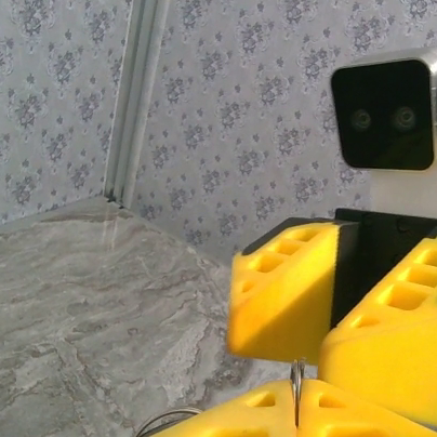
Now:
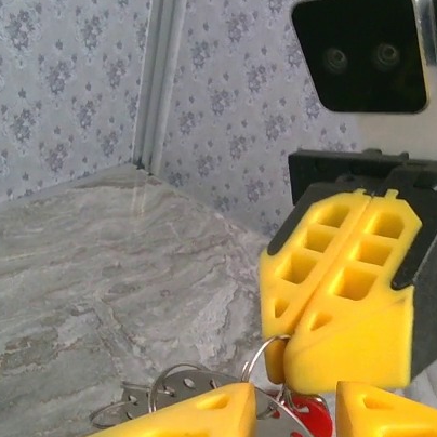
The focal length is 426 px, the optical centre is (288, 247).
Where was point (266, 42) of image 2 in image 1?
[240, 80]
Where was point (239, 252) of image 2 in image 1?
[211, 288]
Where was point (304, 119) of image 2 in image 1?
[277, 155]
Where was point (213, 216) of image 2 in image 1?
[185, 251]
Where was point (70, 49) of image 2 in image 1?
[42, 83]
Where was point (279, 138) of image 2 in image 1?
[252, 173]
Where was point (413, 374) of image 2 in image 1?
moved
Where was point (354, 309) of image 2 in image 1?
moved
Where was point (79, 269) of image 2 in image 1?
[42, 307]
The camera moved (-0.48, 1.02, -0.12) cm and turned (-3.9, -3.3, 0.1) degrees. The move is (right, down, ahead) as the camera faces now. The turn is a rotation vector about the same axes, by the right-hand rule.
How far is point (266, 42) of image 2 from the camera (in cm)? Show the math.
In image 1: (240, 80)
Lens distortion: small
With the camera's turn undone = (240, 80) rotated by (3.9, 3.3, -0.1) degrees = (263, 47)
Disparity in y = 47 - 42 = 5 px, too small to triangulate
Depth by eye ≈ 69.9 cm
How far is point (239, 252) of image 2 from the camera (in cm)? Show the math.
In image 1: (211, 288)
Lens distortion: small
With the camera's turn undone = (211, 288) rotated by (3.9, 3.3, -0.1) degrees = (236, 259)
Disparity in y = 259 - 252 = 7 px, too small to triangulate
Depth by eye ≈ 68.9 cm
